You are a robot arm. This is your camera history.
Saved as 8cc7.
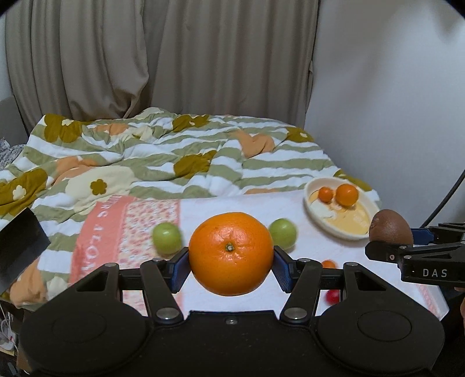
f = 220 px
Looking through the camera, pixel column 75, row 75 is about 0.892m away.
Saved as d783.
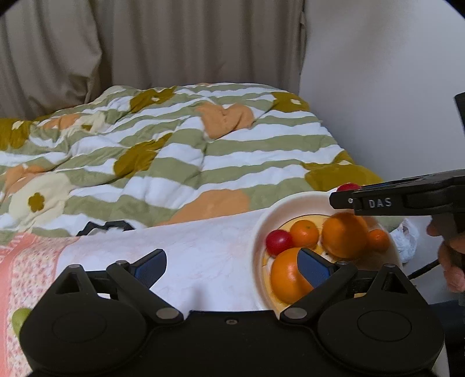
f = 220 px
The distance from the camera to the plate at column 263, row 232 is 0.243m.
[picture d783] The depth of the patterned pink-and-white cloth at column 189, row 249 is 0.254m.
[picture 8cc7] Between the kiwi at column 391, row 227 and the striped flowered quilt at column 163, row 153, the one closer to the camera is the kiwi.
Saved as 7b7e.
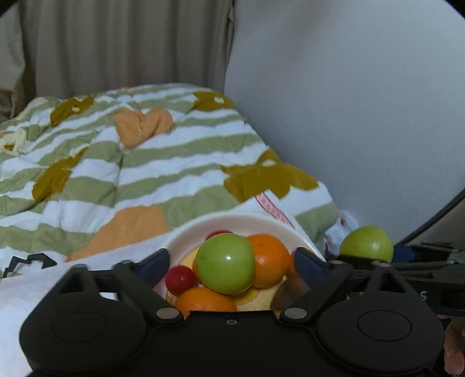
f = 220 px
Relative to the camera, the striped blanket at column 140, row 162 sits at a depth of 0.595m.
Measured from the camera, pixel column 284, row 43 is 0.662m away.
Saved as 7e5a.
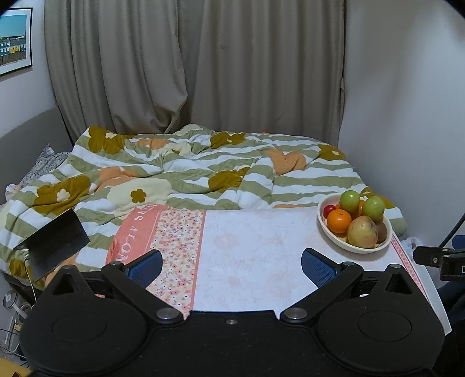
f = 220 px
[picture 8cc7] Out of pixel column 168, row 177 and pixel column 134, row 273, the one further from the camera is pixel column 168, row 177.
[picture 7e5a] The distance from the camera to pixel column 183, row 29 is 1.035m.
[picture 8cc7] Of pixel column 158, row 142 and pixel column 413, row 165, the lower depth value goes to pixel column 413, row 165.
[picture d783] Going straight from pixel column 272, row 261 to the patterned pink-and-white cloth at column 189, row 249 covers 0.099m.
